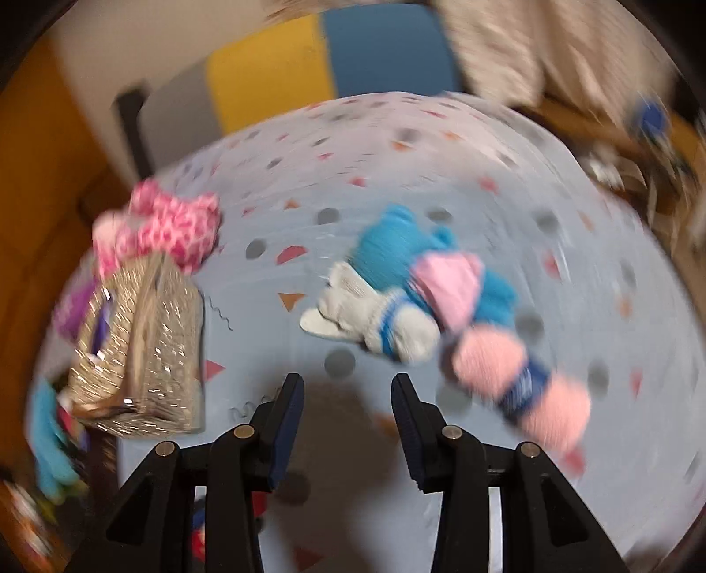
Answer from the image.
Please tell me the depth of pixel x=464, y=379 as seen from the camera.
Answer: 18.1 centimeters
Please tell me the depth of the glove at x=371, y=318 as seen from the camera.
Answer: 20.5 centimeters
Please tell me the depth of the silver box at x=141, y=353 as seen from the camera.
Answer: 16.0 centimeters
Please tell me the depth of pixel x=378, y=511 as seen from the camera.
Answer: 15.4 centimeters
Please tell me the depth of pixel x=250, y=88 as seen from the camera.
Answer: 57.9 centimeters
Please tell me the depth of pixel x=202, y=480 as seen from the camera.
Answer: 6.3 centimeters
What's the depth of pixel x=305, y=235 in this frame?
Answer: 32.0 centimeters
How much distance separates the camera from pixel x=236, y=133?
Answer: 57.3 centimeters
